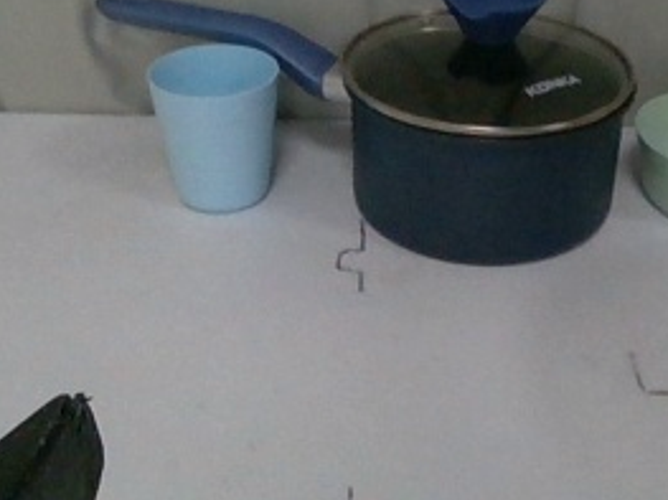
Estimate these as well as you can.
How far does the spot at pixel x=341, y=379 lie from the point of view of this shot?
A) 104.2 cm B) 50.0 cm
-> B
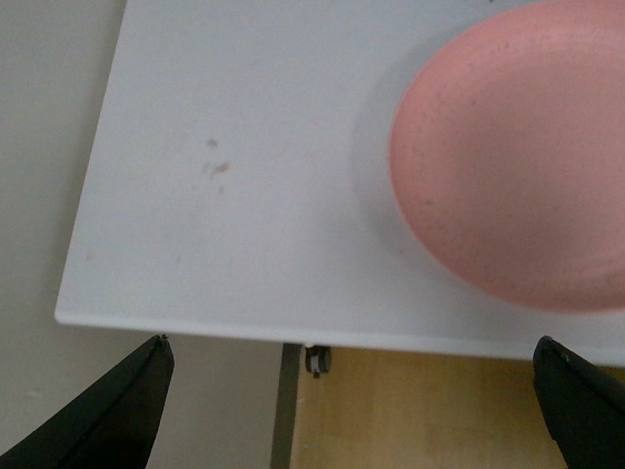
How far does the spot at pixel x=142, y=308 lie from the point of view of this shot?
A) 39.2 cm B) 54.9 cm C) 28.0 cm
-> A
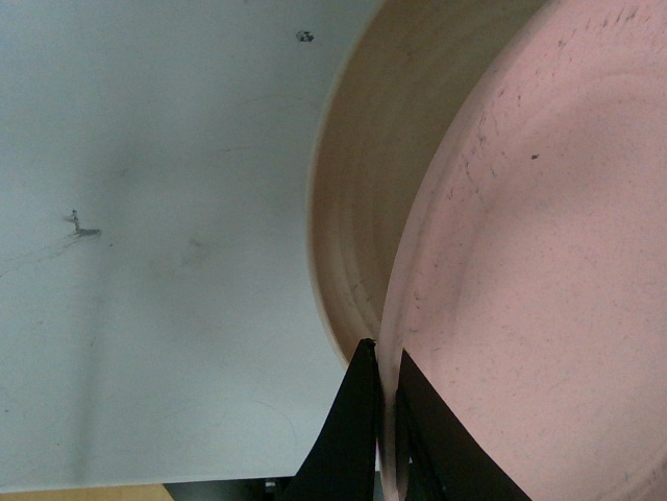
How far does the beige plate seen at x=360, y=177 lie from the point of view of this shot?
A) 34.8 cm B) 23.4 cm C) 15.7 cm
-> C
